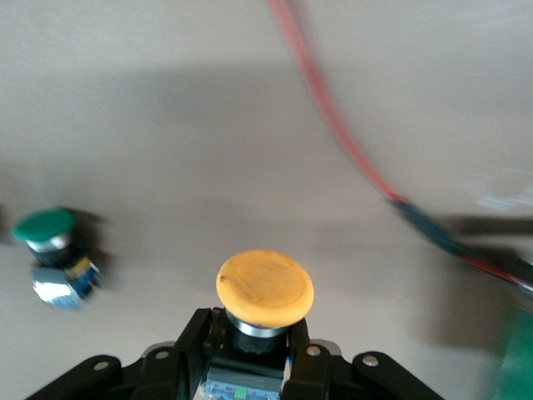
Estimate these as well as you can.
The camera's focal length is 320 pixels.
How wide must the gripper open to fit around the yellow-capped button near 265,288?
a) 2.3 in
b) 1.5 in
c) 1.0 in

b

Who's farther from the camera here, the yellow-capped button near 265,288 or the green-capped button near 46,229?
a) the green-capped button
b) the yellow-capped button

a

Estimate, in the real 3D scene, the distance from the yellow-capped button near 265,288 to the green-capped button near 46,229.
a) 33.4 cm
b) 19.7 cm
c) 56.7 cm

b

